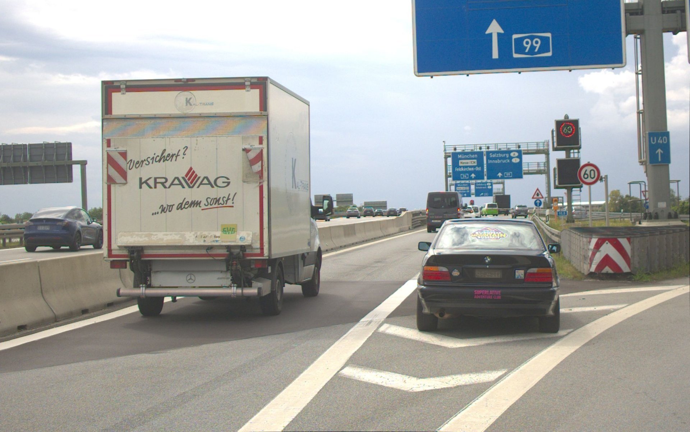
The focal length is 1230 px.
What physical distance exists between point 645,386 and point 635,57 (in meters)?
24.1

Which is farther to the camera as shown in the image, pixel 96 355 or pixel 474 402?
pixel 96 355

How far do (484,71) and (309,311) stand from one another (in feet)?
57.4

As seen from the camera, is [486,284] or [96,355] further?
[486,284]

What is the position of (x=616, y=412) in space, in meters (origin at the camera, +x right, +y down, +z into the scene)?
(2.01, 1.47, 9.05)

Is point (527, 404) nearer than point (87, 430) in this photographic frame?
No

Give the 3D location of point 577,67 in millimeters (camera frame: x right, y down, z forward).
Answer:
(6386, -3894, 33483)

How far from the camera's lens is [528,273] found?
13493 millimetres

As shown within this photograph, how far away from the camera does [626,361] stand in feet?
39.2

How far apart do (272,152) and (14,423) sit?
691 cm

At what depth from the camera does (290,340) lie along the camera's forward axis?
13.9 metres

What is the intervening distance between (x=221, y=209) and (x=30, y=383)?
4.81m

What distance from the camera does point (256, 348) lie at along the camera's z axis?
42.8ft

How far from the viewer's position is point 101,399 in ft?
32.3

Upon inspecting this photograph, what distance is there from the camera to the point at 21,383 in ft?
34.9

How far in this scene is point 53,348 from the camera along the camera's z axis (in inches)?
523

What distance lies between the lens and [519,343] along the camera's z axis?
13592 millimetres

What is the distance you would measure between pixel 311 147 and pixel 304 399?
8.87 metres

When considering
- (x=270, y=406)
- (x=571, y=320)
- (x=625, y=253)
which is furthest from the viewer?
(x=625, y=253)

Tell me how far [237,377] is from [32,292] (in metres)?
5.54

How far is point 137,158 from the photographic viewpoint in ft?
49.9

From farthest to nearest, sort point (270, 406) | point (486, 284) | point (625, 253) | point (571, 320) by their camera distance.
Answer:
point (625, 253), point (571, 320), point (486, 284), point (270, 406)

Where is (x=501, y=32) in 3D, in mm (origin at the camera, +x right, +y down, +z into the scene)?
(4362, -4870, 33712)
